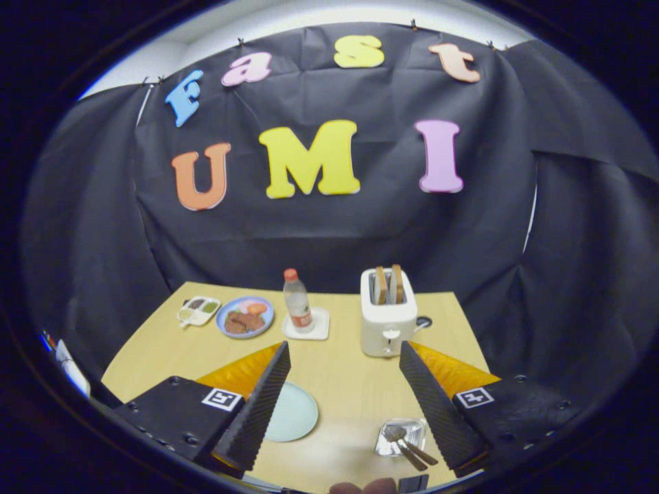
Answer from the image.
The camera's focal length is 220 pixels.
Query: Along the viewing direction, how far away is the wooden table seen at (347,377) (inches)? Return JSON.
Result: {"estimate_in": 17.1}
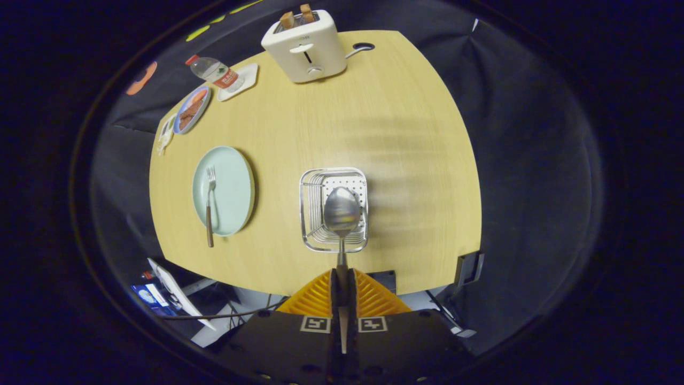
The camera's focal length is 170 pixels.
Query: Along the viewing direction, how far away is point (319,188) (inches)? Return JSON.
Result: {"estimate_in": 11.4}
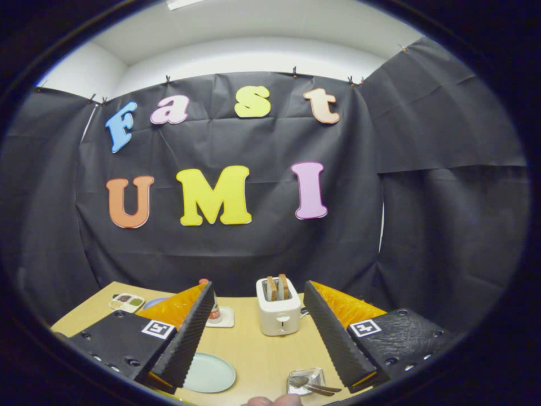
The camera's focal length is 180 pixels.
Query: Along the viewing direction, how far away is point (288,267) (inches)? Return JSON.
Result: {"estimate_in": 33.4}
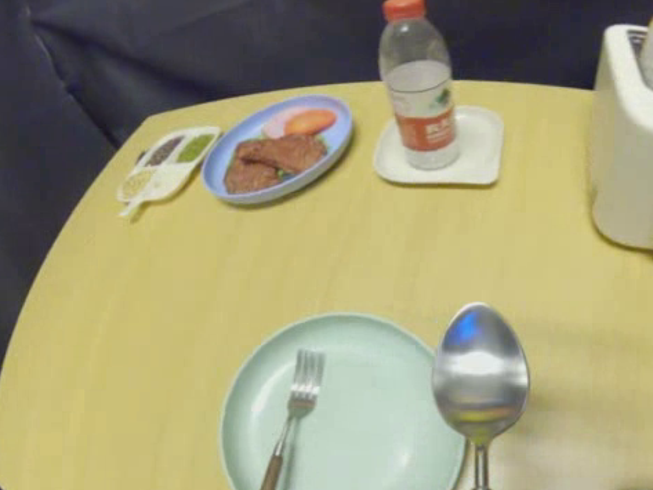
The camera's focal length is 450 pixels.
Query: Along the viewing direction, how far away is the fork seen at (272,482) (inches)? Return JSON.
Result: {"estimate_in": 11.7}
